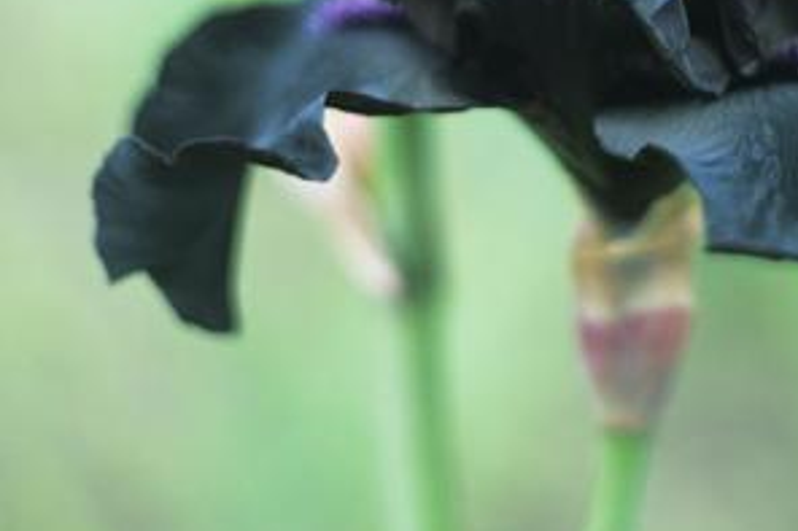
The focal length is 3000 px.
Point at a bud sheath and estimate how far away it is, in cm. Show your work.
Position in the image: (637, 308)
Edge pixels: (618, 429), (656, 203)
Apparent span = sqrt((656 - 618)**2 + (429 - 203)**2) = 229 px
True span ~ 3.1 cm
Depth = focal length * true span / apparent span = 3000 * 3.1 / 229 = 40.6 cm
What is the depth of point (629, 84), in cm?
37.4
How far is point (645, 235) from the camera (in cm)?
39.9
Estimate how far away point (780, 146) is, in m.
0.36
